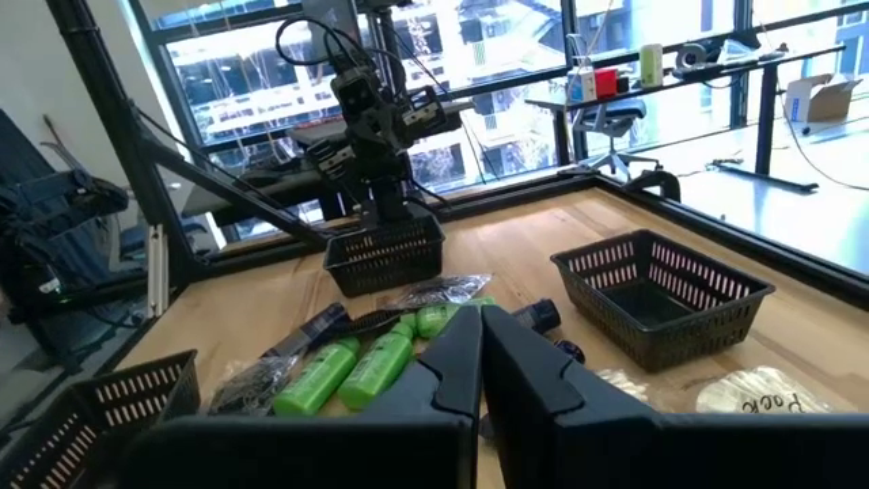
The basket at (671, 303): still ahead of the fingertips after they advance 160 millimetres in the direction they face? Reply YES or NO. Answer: YES.
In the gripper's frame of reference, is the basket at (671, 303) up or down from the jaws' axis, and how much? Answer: Down: 14.5 centimetres.
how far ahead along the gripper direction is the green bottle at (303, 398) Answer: About 19.5 centimetres.
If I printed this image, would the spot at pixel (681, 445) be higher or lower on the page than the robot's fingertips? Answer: Lower.
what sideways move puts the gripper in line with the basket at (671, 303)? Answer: Right: 20.7 centimetres.
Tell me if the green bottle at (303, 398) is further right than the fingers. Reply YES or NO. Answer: NO.
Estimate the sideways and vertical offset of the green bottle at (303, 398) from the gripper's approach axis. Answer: Left: 12.5 centimetres and down: 18.8 centimetres.
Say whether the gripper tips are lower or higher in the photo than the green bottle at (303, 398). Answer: Higher.
